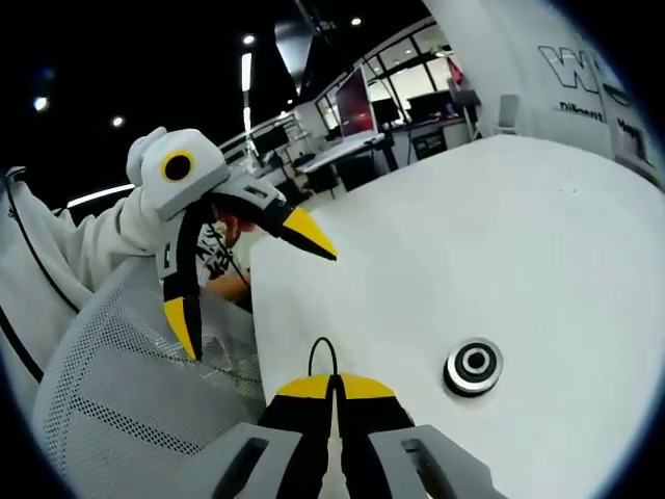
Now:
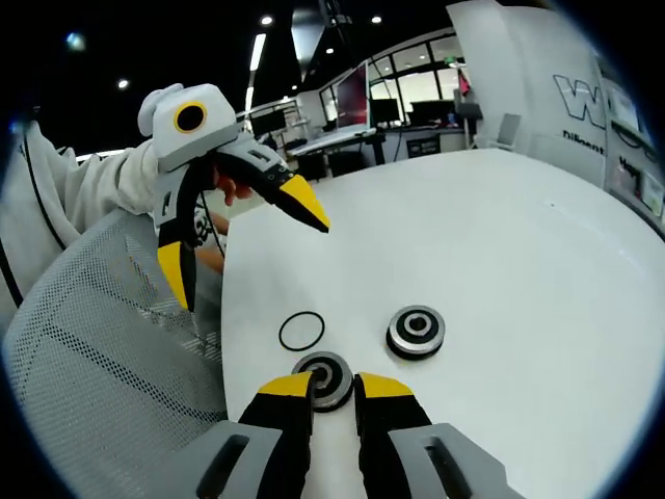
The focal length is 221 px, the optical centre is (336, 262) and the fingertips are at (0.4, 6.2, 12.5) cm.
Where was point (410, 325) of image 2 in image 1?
[469, 363]
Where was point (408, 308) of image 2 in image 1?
[463, 342]
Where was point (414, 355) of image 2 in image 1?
[472, 393]
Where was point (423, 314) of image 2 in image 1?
[480, 348]
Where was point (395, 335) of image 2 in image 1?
[453, 373]
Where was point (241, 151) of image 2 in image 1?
[237, 188]
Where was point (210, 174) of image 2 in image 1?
[210, 212]
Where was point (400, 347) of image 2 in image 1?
[458, 386]
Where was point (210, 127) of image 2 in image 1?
[199, 172]
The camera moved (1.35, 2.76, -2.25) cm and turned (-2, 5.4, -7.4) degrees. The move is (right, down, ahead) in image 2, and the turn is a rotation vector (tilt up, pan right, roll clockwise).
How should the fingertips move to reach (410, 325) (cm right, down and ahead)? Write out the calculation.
In image 1: (469, 363)
Lens distortion: too large to triangulate
Depth ≈ 15.0 cm
Right of the camera ≈ 5.5 cm
Down from the camera ≈ 4.7 cm
Offset = (right, down, depth) − fingertips = (5.5, 4.7, 15.0) − (0.4, 6.2, 12.5) = (5.1, -1.5, 2.5) cm
Between the fingers? no
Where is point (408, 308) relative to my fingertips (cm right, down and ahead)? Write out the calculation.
In image 1: (463, 342)
Lens distortion: too large to triangulate
Depth ≈ 16.5 cm
Right of the camera ≈ 5.7 cm
Down from the camera ≈ 3.6 cm
Offset = (right, down, depth) − fingertips = (5.7, 3.6, 16.5) − (0.4, 6.2, 12.5) = (5.3, -2.6, 4.0) cm
Between the fingers? no
